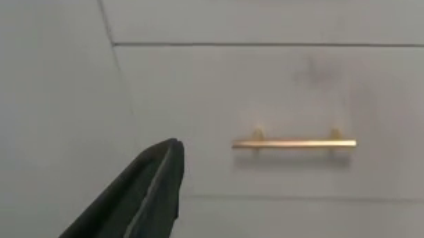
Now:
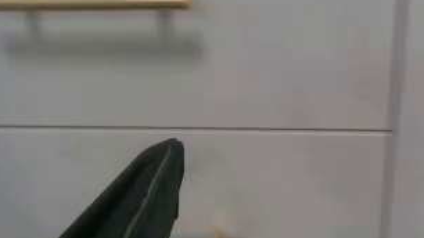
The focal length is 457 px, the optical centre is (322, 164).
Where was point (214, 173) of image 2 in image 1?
[341, 81]
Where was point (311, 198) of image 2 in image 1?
[409, 102]
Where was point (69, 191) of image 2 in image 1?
[225, 99]
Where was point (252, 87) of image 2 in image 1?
[383, 10]
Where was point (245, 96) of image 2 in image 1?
[377, 17]
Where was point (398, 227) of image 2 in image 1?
out of view
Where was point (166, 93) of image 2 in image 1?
[320, 15]
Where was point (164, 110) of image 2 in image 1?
[315, 28]
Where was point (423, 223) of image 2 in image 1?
out of view
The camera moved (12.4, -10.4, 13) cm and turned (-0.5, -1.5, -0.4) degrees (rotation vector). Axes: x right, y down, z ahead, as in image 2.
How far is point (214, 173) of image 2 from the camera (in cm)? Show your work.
Same point in image 1: (341, 81)
Lens distortion: small
With the camera's turn undone = (341, 81) rotated by (0.5, 1.5, 0.4) degrees = (354, 77)
Parallax in x = 354 − 214 = 140 px
Pixels from centre = 354 − 322 = 32 px
Depth = (focal length × move right − pixels from centre × move ahead) / parallax = (457 × 12.4 − 32 × 13) / 140 = (5666.8 − 416) / 140 = 5250.8 / 140 = 37.5 cm
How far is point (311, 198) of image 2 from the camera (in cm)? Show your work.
Same point in image 1: (409, 102)
Lens distortion: small
With the camera's turn undone = (409, 102) rotated by (0.5, 1.5, 0.4) degrees = (422, 98)
Parallax in x = 422 − 311 = 111 px
Pixels from centre = 422 − 322 = 100 px
Depth = (focal length × move right − pixels from centre × move ahead) / parallax = (457 × 12.4 − 100 × 13) / 111 = (5666.8 − 1300) / 111 = 4366.8 / 111 = 39.3 cm
